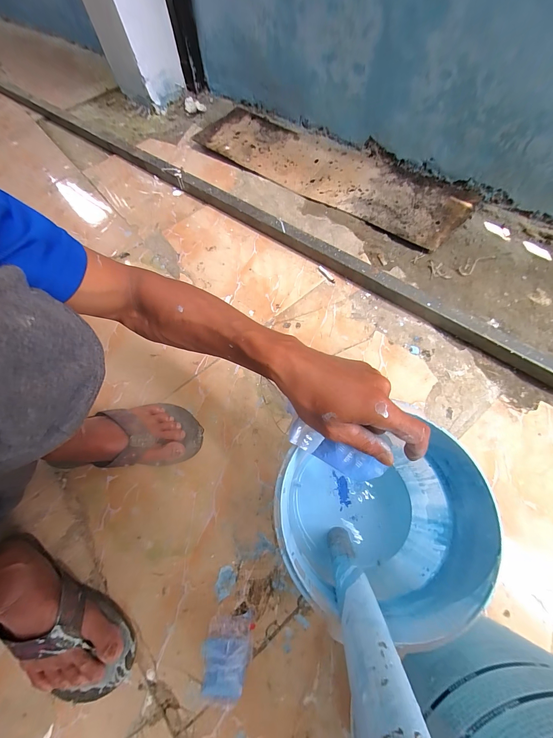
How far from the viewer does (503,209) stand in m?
0.684

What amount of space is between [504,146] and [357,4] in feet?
1.369

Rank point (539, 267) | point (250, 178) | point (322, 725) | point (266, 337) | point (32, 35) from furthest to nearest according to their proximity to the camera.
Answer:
point (32, 35) > point (250, 178) > point (539, 267) > point (322, 725) > point (266, 337)

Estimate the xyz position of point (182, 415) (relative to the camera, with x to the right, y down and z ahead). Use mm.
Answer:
(-172, 84, 507)

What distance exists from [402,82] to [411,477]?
857 mm

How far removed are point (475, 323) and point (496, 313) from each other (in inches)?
4.36

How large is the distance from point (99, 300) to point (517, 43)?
811 millimetres

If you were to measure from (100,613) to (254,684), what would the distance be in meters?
0.237

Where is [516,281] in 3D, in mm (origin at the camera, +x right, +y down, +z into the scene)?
(534, -195, 616)

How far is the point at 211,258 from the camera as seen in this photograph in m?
0.680

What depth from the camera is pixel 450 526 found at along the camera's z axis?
32.4 centimetres

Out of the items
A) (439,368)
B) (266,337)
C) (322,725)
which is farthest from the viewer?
(439,368)

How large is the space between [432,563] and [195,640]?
34.5 cm

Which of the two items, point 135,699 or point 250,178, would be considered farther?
point 250,178

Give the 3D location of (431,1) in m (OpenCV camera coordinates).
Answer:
(0.284, -0.676, 0.509)

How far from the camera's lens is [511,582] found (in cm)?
39.8

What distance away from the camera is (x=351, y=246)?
0.667 metres

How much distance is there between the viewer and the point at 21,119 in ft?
3.306

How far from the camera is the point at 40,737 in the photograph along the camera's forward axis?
0.361 m

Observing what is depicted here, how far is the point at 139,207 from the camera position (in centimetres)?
78.5

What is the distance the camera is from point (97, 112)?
1047mm

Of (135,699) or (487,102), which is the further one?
(487,102)
